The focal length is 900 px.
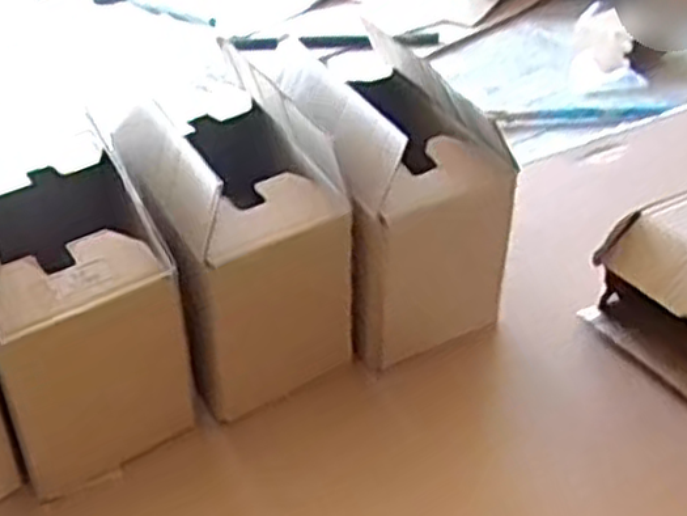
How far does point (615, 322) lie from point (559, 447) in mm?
141

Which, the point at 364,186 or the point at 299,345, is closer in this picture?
the point at 364,186

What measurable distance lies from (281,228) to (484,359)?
0.22 m

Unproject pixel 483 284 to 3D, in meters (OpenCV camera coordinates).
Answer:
(0.118, 0.023, 0.761)

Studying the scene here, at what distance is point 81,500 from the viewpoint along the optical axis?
65.7 centimetres

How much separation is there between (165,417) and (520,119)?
85.96 inches

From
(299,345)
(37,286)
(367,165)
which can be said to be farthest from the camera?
(299,345)

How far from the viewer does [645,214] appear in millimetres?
778

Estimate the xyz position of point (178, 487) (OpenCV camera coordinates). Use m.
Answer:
(-0.124, 0.173, 0.670)

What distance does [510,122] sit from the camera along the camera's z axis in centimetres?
267.7

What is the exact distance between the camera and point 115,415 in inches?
25.81

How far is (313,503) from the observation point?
0.67 m

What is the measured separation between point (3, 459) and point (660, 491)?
477 mm

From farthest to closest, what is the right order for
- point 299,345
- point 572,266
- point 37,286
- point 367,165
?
point 572,266 > point 299,345 > point 367,165 > point 37,286

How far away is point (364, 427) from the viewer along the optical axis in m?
0.72

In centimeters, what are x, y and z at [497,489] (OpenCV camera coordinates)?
(11.5, 17.2, 67.1)

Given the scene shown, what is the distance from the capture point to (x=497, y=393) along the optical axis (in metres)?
0.73

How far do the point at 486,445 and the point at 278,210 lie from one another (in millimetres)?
243

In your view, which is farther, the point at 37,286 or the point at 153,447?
the point at 153,447

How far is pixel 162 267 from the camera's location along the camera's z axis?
0.63 m

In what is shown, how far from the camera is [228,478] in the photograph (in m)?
0.68

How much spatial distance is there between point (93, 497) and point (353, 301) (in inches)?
9.99

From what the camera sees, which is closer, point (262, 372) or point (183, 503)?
point (183, 503)
